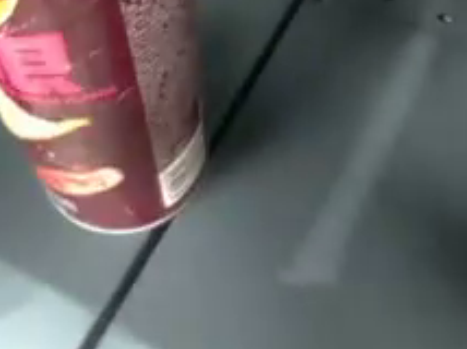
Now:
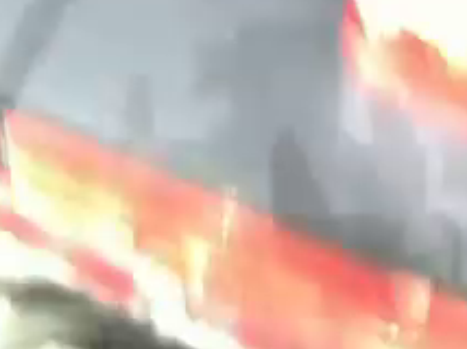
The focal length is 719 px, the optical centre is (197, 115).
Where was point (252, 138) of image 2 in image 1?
out of view
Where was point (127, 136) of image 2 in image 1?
out of view
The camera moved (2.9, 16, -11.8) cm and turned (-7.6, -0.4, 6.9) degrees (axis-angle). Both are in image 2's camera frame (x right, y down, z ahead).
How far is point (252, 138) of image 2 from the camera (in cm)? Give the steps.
Match in image 1: out of view, so can't triangulate
Estimated depth ≈ 31.1 cm
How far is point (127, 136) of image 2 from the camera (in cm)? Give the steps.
Match in image 1: out of view, so can't triangulate
Estimated depth ≈ 32.1 cm
